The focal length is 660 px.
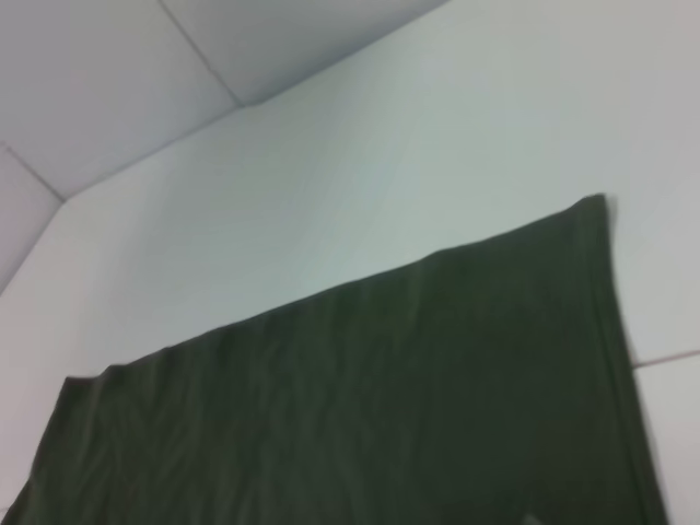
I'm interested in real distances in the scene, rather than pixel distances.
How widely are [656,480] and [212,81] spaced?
80.9 centimetres

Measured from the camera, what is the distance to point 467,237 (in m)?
0.48

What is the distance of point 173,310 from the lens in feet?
2.16

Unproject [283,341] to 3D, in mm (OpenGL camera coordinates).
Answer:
(-57, -60, -515)

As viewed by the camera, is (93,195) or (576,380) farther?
(93,195)

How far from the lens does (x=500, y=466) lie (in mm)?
340

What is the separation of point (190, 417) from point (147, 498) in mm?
65

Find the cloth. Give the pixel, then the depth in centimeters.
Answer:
(361, 416), 41.7 centimeters

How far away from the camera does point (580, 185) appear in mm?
457

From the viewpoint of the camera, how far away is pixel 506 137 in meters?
0.55

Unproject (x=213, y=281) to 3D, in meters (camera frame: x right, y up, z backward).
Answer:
(-0.141, -0.017, -0.653)

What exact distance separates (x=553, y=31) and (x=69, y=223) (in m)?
0.78

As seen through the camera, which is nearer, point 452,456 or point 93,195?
point 452,456

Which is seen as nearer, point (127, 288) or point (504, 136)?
point (504, 136)

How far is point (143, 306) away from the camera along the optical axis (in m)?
0.70

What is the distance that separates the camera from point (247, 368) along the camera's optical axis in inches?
20.42

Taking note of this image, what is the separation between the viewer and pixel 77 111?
100.4cm

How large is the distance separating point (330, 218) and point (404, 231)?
101 millimetres
